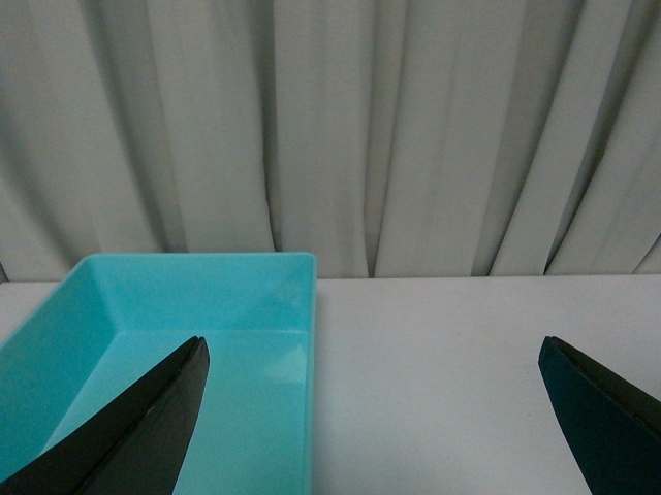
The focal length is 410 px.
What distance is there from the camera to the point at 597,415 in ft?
0.268

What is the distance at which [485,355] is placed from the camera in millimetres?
457

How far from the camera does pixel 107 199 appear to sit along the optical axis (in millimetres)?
484

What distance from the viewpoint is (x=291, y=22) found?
0.385m

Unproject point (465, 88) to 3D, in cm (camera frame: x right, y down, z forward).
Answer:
(14.0, -17.1, 42.4)

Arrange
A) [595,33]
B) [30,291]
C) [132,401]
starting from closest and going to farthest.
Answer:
[132,401]
[595,33]
[30,291]

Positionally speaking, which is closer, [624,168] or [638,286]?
[624,168]

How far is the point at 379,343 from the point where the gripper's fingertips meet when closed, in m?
0.380

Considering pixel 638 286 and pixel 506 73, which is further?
pixel 638 286

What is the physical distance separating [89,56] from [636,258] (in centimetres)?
71.7

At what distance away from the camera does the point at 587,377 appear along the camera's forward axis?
0.084 m

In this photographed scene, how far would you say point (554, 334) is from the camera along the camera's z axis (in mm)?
484

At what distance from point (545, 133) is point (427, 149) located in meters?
0.134

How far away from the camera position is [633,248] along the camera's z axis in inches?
22.22

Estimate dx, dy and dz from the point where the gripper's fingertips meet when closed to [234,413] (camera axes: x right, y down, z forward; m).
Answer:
(-0.098, 0.127, 0.281)

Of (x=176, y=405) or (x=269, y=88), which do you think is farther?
(x=269, y=88)

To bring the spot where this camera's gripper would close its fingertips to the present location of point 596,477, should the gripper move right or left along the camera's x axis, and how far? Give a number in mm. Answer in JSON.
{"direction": "right", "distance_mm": 45}

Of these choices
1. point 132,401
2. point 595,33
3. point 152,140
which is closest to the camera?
point 132,401

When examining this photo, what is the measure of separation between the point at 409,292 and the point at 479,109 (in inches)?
9.52

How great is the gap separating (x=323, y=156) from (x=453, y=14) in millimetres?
187

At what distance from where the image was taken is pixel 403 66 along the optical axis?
422 millimetres

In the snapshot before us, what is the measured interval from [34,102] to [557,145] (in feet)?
1.899

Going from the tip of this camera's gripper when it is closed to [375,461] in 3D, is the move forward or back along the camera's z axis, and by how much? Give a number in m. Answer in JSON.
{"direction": "forward", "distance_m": 0.248}

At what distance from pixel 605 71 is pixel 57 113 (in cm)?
58.5

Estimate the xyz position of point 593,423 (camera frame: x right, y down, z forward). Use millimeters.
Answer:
(53, 35, 83)

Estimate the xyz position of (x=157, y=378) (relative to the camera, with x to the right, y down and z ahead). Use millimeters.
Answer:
(-34, 25, 81)

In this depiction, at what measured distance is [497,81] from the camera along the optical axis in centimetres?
42.2
